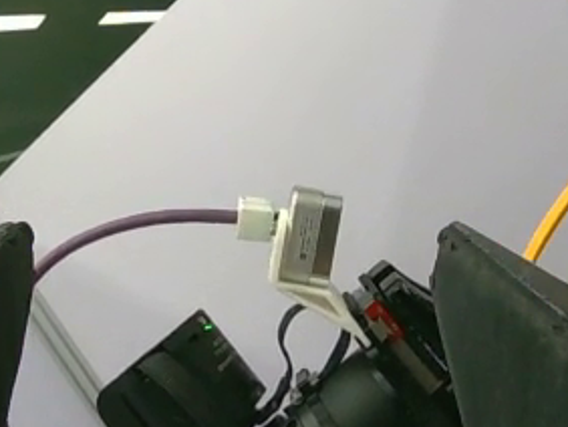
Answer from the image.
pixel (234,160) depth	1153 millimeters
foreground pick, pixel (55,363) vs pixel (440,172)	pixel (440,172)
pixel (65,178) camera range	1284 millimeters
larger camera distance pixel (564,111) or pixel (182,232)	pixel (182,232)
measured depth of pixel (274,127)	1116 millimeters
spatial distance pixel (564,111) to pixel (55,363)	903 millimeters
